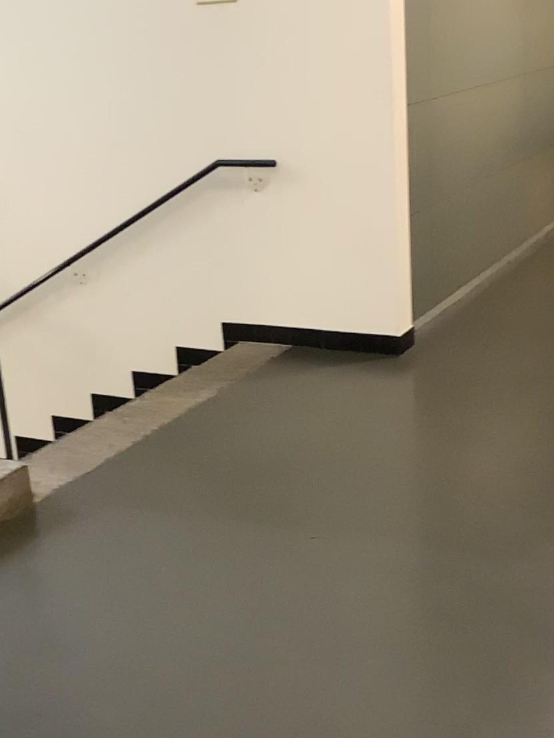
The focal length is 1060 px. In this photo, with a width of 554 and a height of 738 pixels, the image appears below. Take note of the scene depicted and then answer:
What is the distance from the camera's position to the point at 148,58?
5.03 meters

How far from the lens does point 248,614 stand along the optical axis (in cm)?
280

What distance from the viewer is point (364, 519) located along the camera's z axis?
3.31 metres

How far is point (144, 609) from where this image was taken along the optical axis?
2.85 metres

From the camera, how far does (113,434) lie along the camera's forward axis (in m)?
4.17

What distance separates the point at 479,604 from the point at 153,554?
3.22ft

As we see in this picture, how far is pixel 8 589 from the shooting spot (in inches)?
119

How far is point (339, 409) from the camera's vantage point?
427 centimetres

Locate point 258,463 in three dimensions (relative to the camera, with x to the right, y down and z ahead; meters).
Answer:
(-0.06, 0.34, 3.78)

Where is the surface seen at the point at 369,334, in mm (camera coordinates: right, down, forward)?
(429, -162, 4943)

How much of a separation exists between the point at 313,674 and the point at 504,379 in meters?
2.24

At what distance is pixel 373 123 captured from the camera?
15.3 ft

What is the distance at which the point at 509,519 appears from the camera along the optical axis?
324 cm

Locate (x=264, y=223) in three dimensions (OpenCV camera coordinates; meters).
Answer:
(-0.06, -0.68, 5.00)
